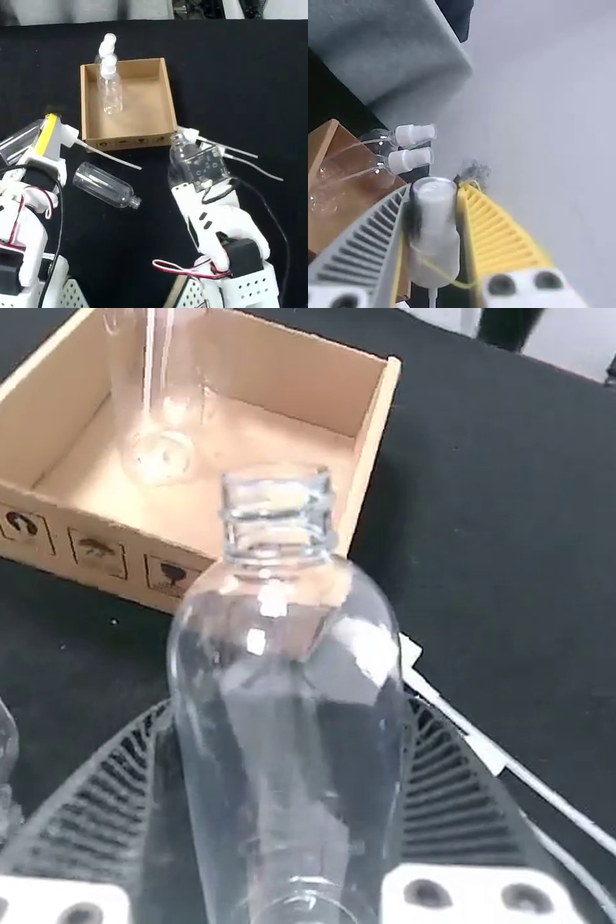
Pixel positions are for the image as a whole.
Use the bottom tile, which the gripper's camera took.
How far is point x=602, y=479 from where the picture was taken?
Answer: About 13.0 in
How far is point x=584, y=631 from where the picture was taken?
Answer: About 10.9 in
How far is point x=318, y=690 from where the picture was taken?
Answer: About 3.8 in
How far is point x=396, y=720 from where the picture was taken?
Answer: About 4.3 in
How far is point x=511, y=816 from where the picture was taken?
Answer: About 3.6 in
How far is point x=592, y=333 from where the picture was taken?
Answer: About 42.4 in
